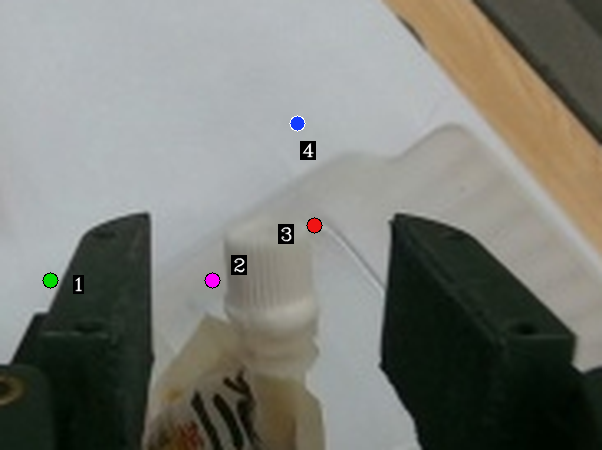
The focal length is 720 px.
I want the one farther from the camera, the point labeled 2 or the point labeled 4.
point labeled 4
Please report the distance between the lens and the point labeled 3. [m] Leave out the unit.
0.342
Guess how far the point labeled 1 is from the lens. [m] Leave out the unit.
0.281
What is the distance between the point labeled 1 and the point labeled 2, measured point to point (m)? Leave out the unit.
0.069
